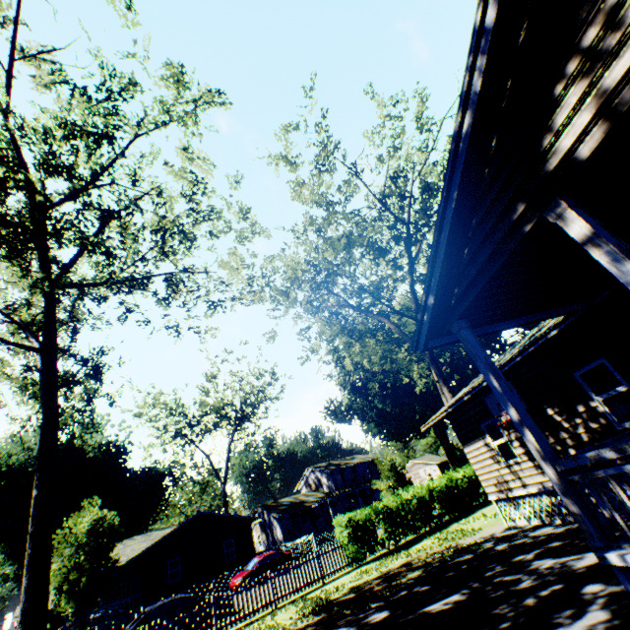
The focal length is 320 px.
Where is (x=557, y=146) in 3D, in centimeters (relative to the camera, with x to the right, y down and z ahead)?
(264, -184, 343)

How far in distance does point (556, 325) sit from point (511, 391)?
13.3ft

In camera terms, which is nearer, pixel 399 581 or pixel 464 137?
pixel 464 137

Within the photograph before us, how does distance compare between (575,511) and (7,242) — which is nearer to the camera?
(575,511)

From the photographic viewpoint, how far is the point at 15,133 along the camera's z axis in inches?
430

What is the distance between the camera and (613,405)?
16125 mm

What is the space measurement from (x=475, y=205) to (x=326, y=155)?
14.6 metres

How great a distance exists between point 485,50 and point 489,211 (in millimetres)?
1839

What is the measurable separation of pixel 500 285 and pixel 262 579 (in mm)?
15877

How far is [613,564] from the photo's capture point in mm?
3754

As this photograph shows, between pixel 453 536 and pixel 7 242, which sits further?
pixel 453 536

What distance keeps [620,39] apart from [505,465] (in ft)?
43.2

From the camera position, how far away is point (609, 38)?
9.32 ft

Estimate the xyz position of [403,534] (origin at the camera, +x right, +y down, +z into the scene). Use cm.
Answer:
(488, 1212, 1744)

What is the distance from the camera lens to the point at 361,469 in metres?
52.5

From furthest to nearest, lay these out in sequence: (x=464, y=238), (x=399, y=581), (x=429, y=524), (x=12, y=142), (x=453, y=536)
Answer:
(x=429, y=524) > (x=453, y=536) > (x=12, y=142) > (x=399, y=581) > (x=464, y=238)

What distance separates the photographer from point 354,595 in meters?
10.8

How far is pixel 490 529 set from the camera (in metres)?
13.0

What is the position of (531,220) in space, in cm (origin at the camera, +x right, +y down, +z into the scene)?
(267, -117, 389)

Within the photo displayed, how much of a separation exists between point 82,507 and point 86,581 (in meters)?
25.9

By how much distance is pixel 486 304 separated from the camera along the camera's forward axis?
5.40 meters

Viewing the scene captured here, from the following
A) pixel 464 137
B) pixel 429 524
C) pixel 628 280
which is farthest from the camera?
pixel 429 524

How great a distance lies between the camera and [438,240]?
4762mm
